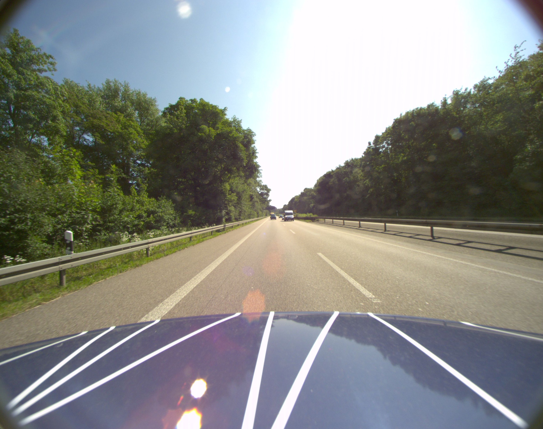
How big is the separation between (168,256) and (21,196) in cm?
441

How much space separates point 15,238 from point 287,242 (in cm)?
977

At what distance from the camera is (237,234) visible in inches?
685

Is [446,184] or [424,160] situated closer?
[446,184]

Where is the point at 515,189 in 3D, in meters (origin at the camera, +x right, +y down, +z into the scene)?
(23.23, -2.57, 18.22)

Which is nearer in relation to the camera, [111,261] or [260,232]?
[111,261]

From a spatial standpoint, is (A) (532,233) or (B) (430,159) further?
(B) (430,159)

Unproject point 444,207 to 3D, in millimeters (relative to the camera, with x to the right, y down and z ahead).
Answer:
(23954, -1203, 26570)

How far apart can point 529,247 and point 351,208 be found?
177 feet

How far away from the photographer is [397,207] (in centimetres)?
3957

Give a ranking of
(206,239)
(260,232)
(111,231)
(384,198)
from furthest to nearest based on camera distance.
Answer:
(384,198) > (260,232) > (206,239) > (111,231)

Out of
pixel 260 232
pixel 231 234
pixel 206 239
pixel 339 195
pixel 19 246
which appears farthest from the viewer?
pixel 339 195

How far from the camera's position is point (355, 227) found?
18.3 m

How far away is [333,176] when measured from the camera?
69161 mm

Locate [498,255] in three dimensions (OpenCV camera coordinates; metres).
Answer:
(7.38, 1.25, 6.24)

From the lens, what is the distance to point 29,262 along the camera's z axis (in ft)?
17.6

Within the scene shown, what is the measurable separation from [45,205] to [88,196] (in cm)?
298

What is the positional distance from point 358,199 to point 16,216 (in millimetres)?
56688

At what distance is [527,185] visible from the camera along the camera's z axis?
1699cm

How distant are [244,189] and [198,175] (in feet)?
49.0

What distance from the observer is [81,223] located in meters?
6.66

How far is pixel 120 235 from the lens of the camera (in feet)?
27.1

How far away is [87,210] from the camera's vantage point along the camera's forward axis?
7.39 meters
